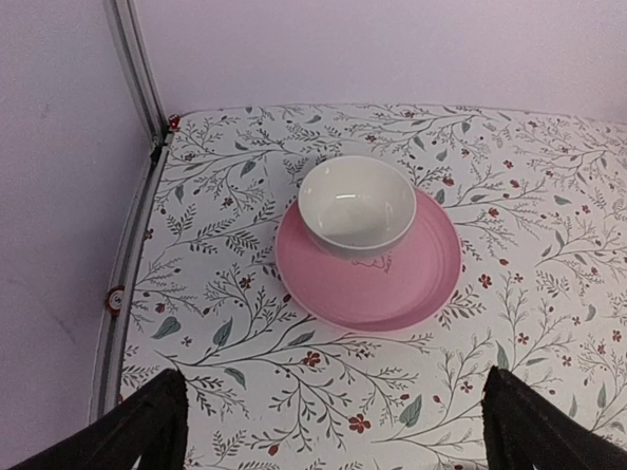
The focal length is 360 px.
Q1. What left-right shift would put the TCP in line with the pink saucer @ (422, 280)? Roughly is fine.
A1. Right 93 millimetres

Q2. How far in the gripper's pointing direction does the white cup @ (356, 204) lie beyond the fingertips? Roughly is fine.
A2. 298 millimetres

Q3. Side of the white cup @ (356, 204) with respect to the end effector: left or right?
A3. Right

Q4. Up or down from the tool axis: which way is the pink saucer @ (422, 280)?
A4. Down

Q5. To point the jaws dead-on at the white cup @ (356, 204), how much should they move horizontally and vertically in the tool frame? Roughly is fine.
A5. Right 23 millimetres, down 75 millimetres

